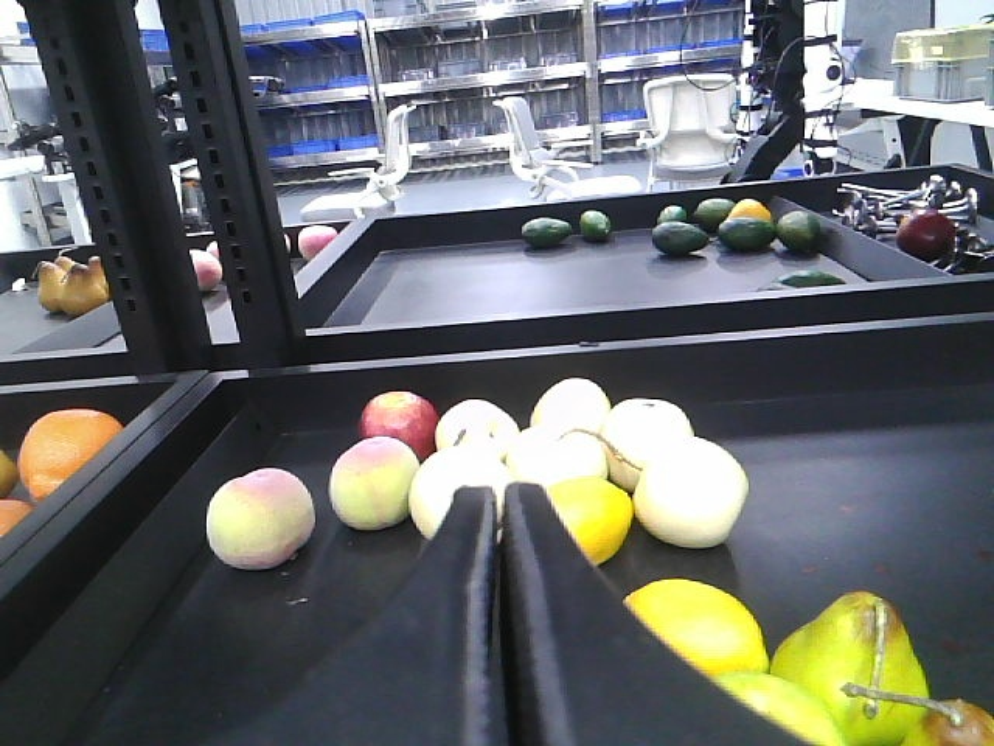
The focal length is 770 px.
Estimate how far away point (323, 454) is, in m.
0.792
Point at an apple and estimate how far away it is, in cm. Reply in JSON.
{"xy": [370, 477], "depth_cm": 62.9}
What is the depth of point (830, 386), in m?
0.793
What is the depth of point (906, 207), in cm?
137.6
